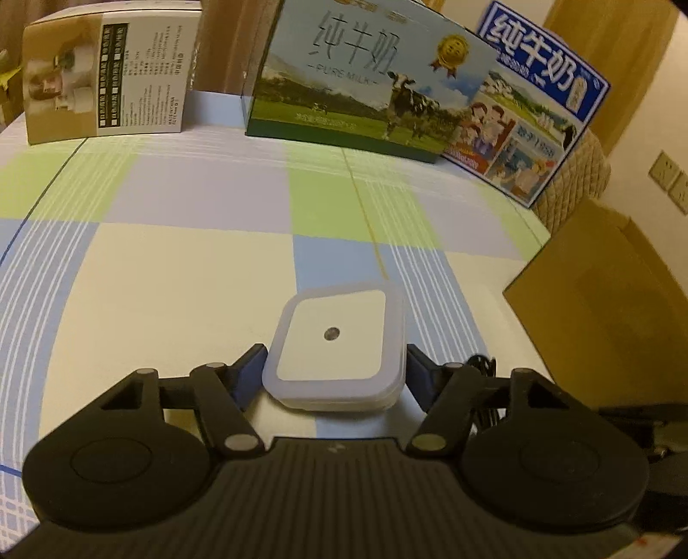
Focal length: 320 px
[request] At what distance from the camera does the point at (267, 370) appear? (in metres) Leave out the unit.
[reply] 0.136
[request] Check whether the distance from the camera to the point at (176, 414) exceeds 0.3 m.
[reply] No
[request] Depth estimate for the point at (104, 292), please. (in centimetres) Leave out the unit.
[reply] 15.1
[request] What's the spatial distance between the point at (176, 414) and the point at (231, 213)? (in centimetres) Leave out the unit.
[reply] 15.1
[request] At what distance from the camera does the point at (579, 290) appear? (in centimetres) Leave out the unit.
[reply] 20.4
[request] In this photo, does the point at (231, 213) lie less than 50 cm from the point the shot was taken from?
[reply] Yes
